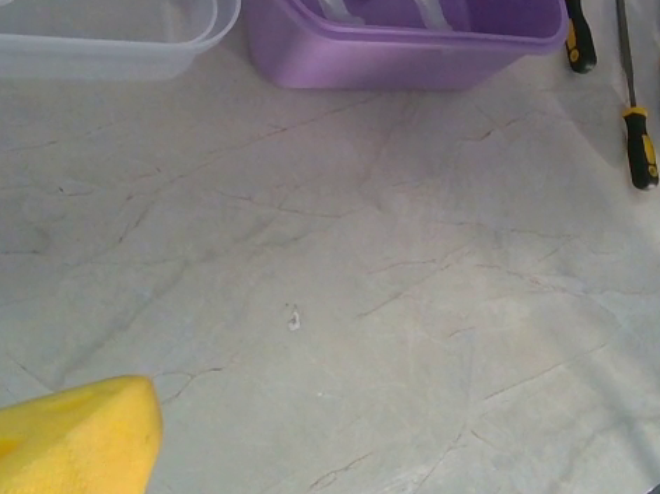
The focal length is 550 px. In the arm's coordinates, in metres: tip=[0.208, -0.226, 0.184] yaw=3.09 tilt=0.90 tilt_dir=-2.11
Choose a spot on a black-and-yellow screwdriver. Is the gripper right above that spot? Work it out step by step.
Black-and-yellow screwdriver: at (639, 147)
Where the gripper would land: (214, 389)
Offset right in the picture ≈ 0.264 m
Offset up in the picture ≈ 0.156 m
Picture right, in the arm's axes = (cos(yaw), sin(yaw)) = (cos(3.09), sin(3.09)) = (-0.999, 0.052)
Picture up, in the arm's axes = (-sin(yaw), cos(yaw)) = (-0.052, -0.999)
Move = offset right × picture right + offset up × picture up = 0.264 × (-0.999, 0.052) + 0.156 × (-0.052, -0.999) = (-0.272, -0.142) m
Target = tip + move = (0.208, -0.226) + (-0.272, -0.142) = (-0.064, -0.368) m
Length of the move = √((-0.272)² + (-0.142)²) = 0.307 m
Lined up (within 0.02 m)? 0.307 ≥ 0.02, so no
